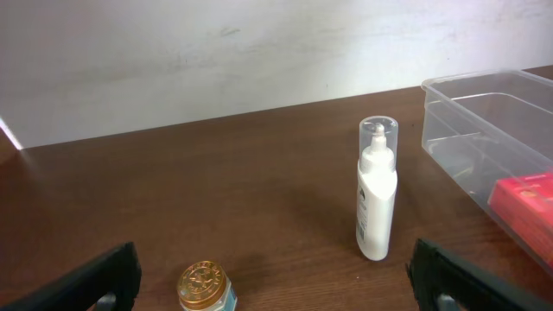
Taking horizontal pixel position as a number rising toward the right, does the jar score lower than the bottle @ (377, 175)? yes
If fog creeps into the image from the top edge, which of the jar or the bottle @ (377, 175) is swallowed first? the bottle
If the bottle @ (377, 175) and the jar swapped places, which way would the jar have to move across the image, right or left? right
To slip past the container @ (488, 108) without contact, should the gripper travel along the right or left part of the frame? left
